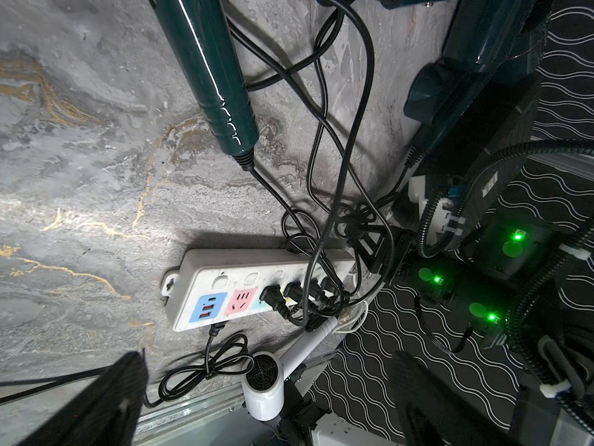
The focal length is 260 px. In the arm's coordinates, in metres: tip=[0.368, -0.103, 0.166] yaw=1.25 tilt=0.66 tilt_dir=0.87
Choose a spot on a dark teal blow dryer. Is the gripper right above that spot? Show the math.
Dark teal blow dryer: at (213, 81)
Where the gripper would land: (145, 177)
Gap right in the image ≈ 0.046 m
Gap up in the image ≈ 0.061 m
Image right, in the arm's axes = (cos(yaw), sin(yaw)) = (cos(1.25), sin(1.25)) = (0.315, 0.949)
Image up, in the arm's axes = (-sin(yaw), cos(yaw)) = (-0.949, 0.315)
Move = gap right × image right + gap up × image up = 0.046 × (0.315, 0.949) + 0.061 × (-0.949, 0.315) = (-0.043, 0.063) m
Target = tip + move = (0.368, -0.103) + (-0.043, 0.063) = (0.325, -0.040) m
Distance to move = √((-0.043)² + 0.063²) = 0.076 m
Lined up (within 0.02 m)? 0.076 ≥ 0.02, so no
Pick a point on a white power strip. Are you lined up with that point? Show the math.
White power strip: at (192, 274)
Where the gripper would land: (145, 177)
Gap right in the image ≈ 0.008 m
Gap up in the image ≈ -0.086 m
Image right, in the arm's axes = (cos(yaw), sin(yaw)) = (cos(1.25), sin(1.25)) = (0.315, 0.949)
Image up, in the arm's axes = (-sin(yaw), cos(yaw)) = (-0.949, 0.315)
Move = gap right × image right + gap up × image up = 0.008 × (0.315, 0.949) + (-0.086) × (-0.949, 0.315) = (0.084, -0.019) m
Target = tip + move = (0.368, -0.103) + (0.084, -0.019) = (0.452, -0.122) m
Distance to move = √(0.084² + (-0.019)²) = 0.086 m
Lined up (within 0.02 m)? 0.086 ≥ 0.02, so no
